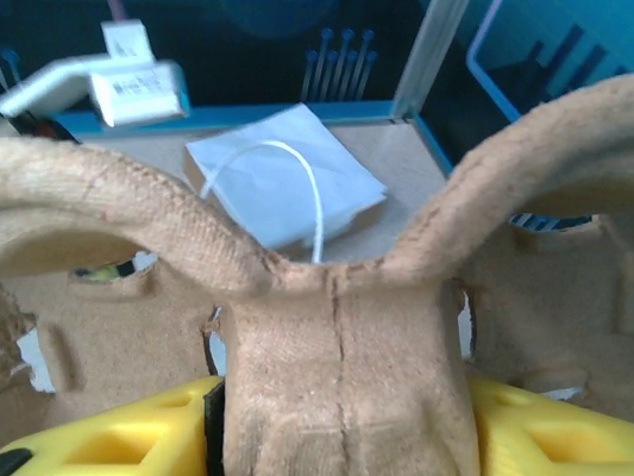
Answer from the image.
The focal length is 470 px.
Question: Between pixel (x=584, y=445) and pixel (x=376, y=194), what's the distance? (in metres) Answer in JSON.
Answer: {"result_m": 0.577}

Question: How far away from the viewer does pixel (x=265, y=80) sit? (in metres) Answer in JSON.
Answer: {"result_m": 0.779}

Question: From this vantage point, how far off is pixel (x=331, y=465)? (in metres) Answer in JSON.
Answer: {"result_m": 0.061}

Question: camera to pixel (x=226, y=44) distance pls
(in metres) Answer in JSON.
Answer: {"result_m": 0.704}

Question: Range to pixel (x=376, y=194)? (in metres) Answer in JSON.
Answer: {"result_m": 0.637}

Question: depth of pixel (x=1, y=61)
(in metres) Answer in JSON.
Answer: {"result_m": 0.627}

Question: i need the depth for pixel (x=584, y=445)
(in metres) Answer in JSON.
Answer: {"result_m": 0.068}

